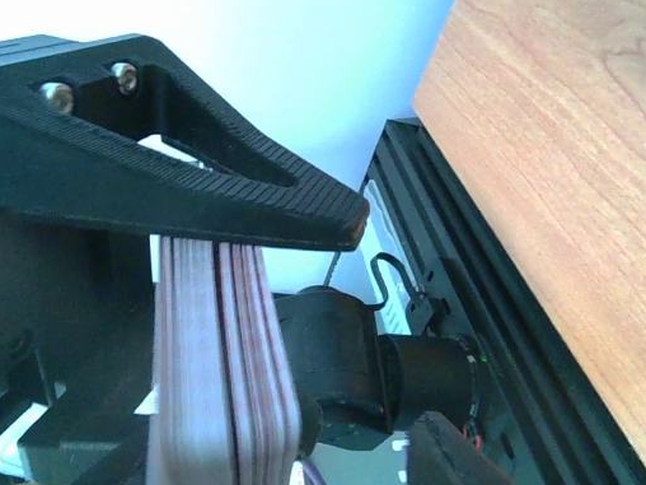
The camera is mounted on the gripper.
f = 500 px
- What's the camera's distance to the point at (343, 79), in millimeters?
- 510 mm.
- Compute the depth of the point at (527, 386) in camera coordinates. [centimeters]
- 29.5 cm.
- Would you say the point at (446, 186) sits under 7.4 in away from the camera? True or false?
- False.
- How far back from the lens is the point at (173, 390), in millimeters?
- 66 mm.
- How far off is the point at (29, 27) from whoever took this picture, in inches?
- 16.9 in.
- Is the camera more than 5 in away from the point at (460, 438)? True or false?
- False.
